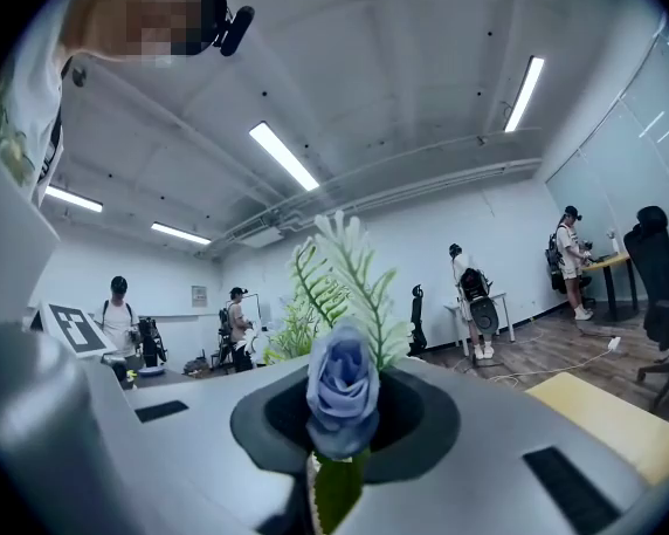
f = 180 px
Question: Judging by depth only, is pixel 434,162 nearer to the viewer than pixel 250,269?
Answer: yes

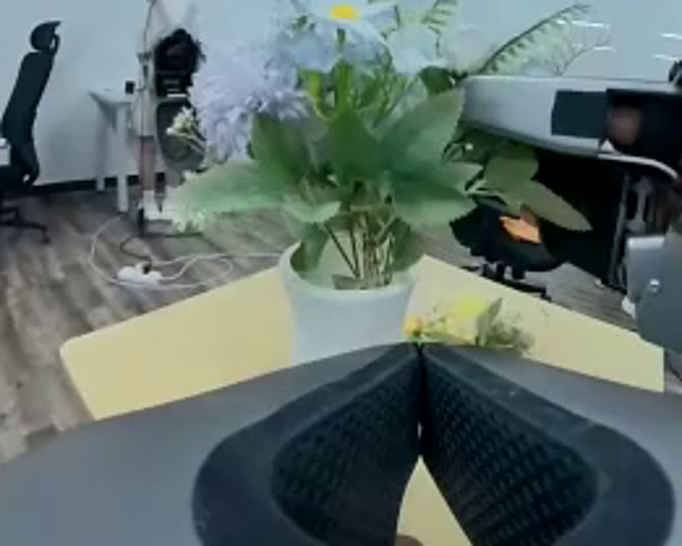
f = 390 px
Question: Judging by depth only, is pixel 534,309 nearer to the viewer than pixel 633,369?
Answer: no

